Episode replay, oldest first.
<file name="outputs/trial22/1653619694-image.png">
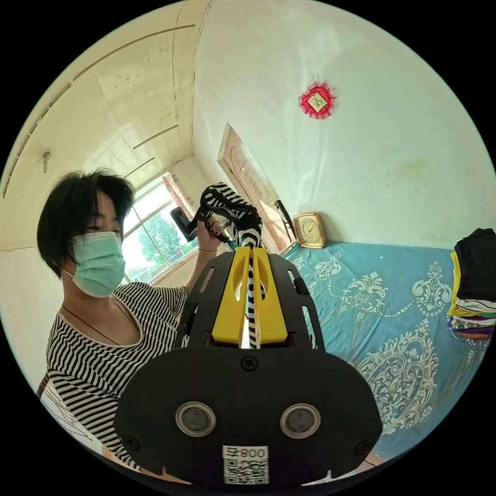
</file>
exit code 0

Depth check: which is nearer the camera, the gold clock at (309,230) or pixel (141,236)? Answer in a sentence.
Out of the gold clock at (309,230) and pixel (141,236), closest to the camera is the gold clock at (309,230).
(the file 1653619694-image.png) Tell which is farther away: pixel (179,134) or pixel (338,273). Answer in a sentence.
Between pixel (338,273) and pixel (179,134), the one that lies farther from the camera is pixel (179,134).
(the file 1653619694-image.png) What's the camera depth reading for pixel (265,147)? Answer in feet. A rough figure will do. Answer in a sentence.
The distance from the camera to pixel (265,147) comes out to 4 feet.
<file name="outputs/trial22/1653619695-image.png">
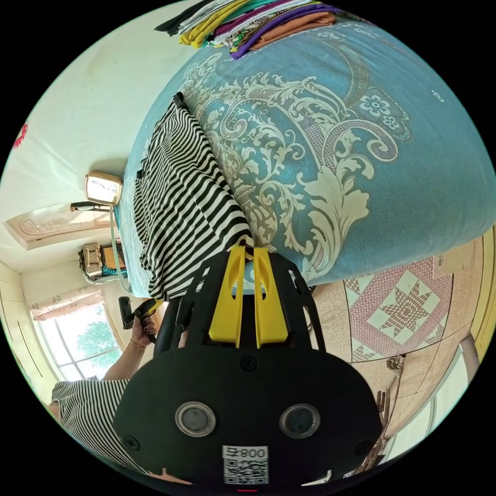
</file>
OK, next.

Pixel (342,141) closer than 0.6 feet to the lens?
Yes.
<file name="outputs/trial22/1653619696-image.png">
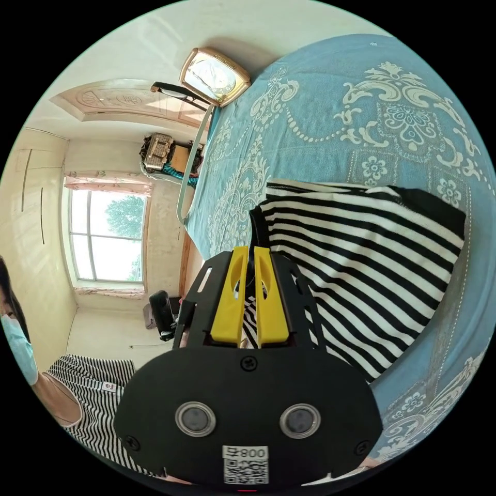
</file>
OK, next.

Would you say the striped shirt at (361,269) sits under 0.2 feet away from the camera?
No.
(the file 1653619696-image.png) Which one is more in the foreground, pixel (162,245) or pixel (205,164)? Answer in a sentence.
The nearer to the camera, of pixel (162,245) and pixel (205,164), is pixel (205,164).
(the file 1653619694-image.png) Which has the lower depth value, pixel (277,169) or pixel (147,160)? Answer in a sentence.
Of pixel (277,169) and pixel (147,160), the lower depth value goes to pixel (277,169).
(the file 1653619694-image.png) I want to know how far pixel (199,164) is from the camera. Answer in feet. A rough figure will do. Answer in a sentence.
Seen from the camera, pixel (199,164) lies at a depth of 10 feet.
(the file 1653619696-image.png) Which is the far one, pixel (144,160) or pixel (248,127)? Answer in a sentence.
Between pixel (144,160) and pixel (248,127), the object deeper in the scene is pixel (144,160).
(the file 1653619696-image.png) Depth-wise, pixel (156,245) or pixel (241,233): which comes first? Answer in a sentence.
From the camera's viewpoint, the closer of pixel (156,245) and pixel (241,233) is pixel (241,233).
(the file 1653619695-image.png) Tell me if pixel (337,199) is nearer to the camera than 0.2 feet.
No.
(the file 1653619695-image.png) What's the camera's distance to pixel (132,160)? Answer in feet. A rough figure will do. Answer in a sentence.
Measured from the camera, pixel (132,160) is 2 feet away.
